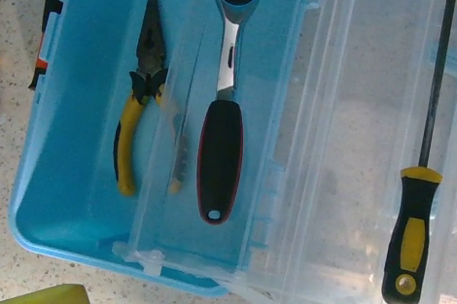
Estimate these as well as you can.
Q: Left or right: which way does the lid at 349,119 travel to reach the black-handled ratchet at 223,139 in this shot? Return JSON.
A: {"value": "left"}
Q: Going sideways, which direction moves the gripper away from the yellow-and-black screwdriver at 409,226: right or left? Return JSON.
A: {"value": "left"}
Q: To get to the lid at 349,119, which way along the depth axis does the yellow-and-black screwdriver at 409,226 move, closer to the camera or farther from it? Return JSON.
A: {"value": "farther"}
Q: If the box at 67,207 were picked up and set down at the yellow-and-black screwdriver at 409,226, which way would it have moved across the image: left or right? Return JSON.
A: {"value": "right"}
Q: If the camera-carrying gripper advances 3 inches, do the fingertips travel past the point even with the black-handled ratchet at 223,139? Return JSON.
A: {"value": false}
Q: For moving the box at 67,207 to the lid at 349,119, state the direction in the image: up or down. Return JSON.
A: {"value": "up"}
